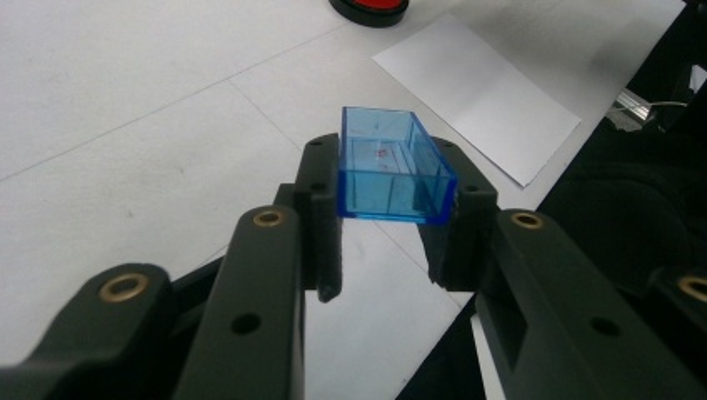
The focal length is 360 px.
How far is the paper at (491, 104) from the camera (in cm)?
28.4
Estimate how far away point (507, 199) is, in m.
0.237
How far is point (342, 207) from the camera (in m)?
0.091
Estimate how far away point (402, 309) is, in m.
0.185
